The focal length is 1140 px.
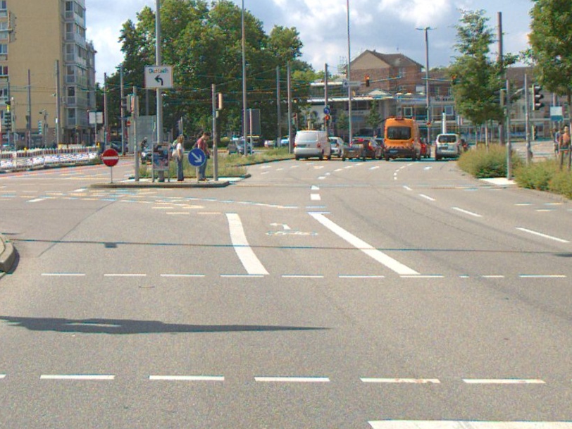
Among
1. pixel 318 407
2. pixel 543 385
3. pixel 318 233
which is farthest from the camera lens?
pixel 318 233

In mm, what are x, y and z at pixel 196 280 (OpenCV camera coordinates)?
(-1020, 718, 12980)

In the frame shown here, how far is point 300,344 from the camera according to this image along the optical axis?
29.5ft

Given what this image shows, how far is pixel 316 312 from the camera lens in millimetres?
10847

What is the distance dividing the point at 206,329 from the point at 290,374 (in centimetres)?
192

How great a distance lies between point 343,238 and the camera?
62.0ft

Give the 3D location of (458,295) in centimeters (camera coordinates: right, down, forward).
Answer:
(174, 78, 1202)

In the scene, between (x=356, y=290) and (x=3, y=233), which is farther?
(x=3, y=233)

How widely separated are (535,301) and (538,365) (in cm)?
333

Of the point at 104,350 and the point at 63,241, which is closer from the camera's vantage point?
the point at 104,350

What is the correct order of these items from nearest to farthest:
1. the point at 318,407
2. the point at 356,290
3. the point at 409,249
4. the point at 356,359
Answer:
the point at 318,407 → the point at 356,359 → the point at 356,290 → the point at 409,249

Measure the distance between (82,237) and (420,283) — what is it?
7.50 metres

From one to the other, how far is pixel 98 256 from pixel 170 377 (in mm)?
8222

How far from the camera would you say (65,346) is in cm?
857

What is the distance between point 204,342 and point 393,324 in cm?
190

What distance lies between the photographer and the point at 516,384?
766cm

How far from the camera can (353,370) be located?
794 cm

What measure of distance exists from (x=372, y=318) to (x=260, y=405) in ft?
11.6

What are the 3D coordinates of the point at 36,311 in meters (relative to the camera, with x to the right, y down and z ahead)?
(-2.30, 0.87, 10.41)

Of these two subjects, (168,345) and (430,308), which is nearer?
(168,345)

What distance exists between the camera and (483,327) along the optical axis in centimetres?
1003

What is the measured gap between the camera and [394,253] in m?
16.4

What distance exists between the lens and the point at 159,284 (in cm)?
1259
